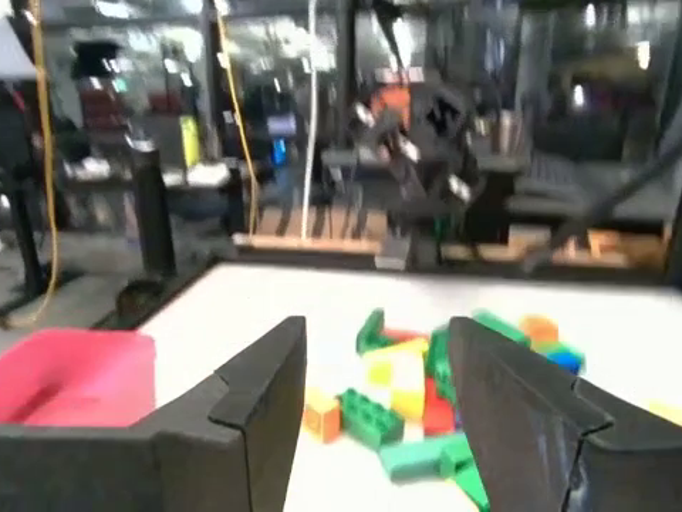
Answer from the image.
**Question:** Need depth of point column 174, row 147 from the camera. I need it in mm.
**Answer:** 2228

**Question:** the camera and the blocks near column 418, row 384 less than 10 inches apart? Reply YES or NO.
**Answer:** NO

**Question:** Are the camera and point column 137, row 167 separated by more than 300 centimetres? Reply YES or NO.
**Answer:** NO

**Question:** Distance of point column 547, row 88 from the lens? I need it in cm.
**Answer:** 301.9

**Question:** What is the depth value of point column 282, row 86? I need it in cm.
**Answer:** 324.2

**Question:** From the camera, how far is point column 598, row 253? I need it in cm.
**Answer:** 78.5

